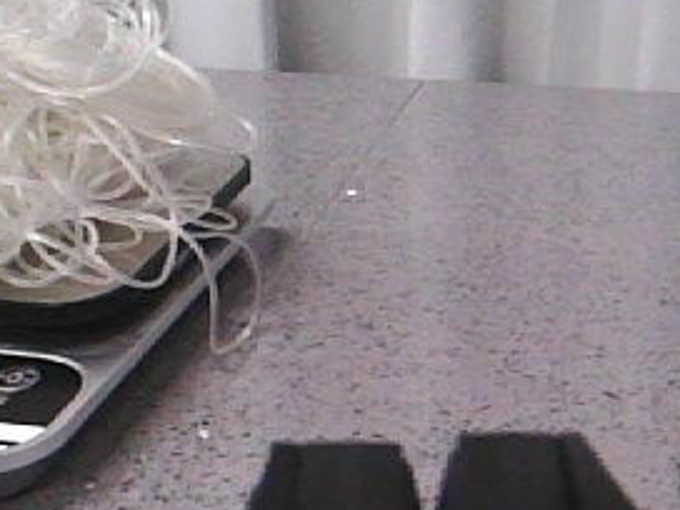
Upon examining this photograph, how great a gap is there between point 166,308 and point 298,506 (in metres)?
0.290

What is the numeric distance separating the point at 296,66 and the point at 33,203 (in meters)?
0.428

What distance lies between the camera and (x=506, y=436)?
0.107m

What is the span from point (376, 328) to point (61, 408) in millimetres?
124

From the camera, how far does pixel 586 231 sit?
1.634ft

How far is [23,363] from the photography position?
0.348 meters

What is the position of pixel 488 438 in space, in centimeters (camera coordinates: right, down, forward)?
(1.3, 1.6, 10.7)

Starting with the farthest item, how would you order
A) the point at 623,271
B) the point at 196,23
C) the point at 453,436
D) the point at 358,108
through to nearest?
the point at 196,23, the point at 358,108, the point at 623,271, the point at 453,436

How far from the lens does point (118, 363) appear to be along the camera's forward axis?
35.0 centimetres

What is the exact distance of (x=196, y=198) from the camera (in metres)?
0.431

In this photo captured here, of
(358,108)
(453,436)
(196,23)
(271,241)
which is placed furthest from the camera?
(196,23)

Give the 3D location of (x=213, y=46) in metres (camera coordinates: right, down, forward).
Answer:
(-0.079, -0.130, 0.767)

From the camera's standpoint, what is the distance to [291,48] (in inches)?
30.27

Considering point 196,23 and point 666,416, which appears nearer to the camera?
point 666,416

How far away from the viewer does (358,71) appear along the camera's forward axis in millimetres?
766

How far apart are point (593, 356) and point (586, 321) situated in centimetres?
2.8

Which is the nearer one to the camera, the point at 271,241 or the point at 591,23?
the point at 271,241

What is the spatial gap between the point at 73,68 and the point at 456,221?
19.0 centimetres

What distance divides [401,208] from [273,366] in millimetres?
152

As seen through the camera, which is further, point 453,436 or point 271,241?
point 271,241

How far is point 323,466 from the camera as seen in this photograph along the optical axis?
0.337ft

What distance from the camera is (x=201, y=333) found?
1.356ft

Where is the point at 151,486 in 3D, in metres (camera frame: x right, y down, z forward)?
(-0.049, 0.060, 0.330)
